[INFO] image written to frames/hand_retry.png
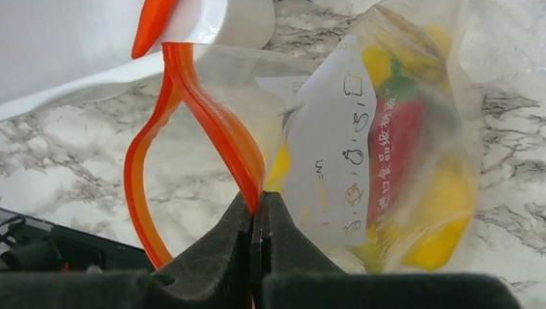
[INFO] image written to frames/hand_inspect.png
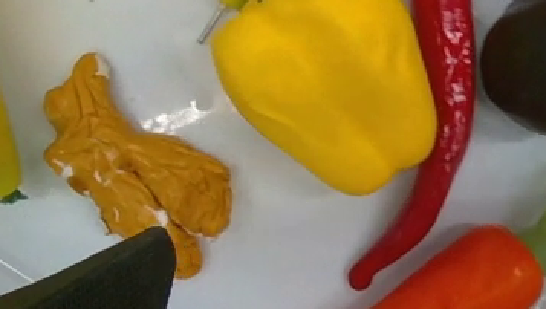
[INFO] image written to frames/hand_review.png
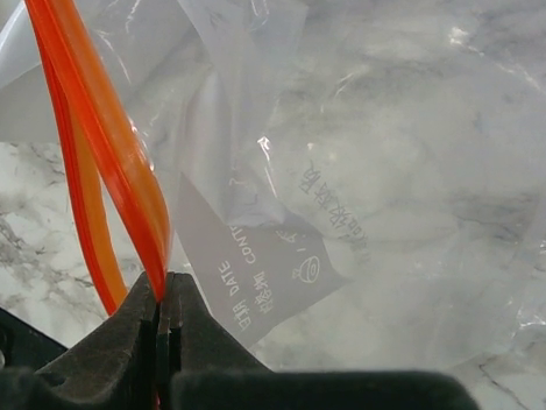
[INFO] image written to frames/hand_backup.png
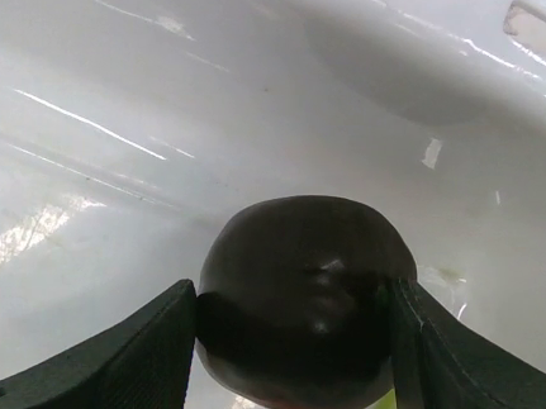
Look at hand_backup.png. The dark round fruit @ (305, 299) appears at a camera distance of 14 centimetres.
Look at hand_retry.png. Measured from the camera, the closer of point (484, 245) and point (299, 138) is point (299, 138).
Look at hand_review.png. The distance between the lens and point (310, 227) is 33 centimetres.
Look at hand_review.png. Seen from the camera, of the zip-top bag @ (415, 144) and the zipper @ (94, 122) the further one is the zip-top bag.
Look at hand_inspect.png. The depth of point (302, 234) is 29 centimetres.
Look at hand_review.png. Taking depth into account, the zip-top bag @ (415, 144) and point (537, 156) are 6 centimetres apart.
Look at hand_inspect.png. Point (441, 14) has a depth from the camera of 26 centimetres.
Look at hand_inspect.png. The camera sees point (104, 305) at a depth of 12 centimetres.
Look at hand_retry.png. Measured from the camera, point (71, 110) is 55 centimetres away.
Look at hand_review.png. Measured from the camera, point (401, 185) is 31 centimetres away.
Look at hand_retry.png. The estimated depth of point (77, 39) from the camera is 50 centimetres.
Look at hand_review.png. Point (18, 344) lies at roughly 47 centimetres from the camera.
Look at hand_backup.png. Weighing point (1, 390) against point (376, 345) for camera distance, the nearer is point (1, 390).
